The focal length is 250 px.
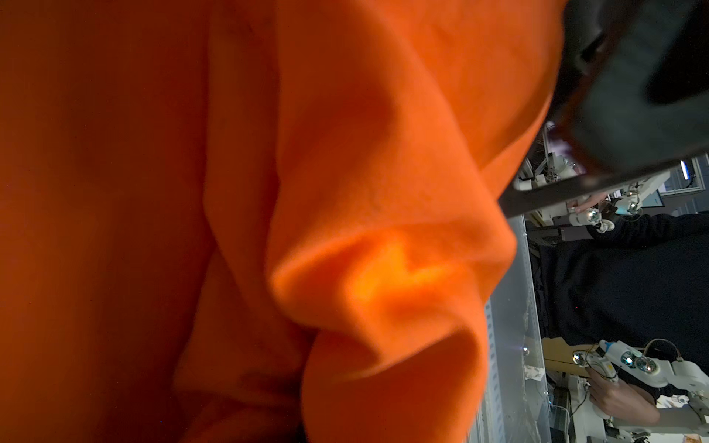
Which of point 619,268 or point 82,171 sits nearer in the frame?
point 82,171

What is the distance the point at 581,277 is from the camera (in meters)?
0.880

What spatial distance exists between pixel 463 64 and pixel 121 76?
80 millimetres

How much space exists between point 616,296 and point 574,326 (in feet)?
0.511

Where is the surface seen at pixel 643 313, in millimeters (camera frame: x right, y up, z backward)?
(915, -276, -783)

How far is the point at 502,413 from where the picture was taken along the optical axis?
0.311 m

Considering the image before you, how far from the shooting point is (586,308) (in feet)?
2.786

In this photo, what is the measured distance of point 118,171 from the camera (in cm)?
6.0

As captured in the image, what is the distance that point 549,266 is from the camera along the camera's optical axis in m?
0.915

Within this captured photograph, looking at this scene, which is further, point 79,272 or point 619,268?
point 619,268

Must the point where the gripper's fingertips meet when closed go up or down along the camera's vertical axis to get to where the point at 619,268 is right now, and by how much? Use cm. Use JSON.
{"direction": "down", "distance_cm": 10.2}

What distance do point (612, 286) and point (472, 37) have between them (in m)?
1.176

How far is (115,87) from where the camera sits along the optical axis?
6.0 cm

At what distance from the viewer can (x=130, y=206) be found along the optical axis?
2.43 inches

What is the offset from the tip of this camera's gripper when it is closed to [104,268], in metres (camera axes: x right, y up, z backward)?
(-0.060, 0.040, 0.036)

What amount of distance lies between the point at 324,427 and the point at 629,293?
1.190 meters

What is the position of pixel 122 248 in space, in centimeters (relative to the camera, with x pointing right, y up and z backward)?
(-5.7, -0.6, -6.1)

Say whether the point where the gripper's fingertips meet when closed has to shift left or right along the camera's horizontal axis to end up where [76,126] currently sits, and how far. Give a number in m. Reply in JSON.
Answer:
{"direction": "left", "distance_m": 0.063}

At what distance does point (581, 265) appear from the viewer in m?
0.888

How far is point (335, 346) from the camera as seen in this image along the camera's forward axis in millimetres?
60

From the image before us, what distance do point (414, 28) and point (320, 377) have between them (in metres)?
0.076

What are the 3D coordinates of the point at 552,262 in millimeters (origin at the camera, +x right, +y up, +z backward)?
(734, -146, -920)

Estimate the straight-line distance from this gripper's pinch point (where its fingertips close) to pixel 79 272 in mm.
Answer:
84
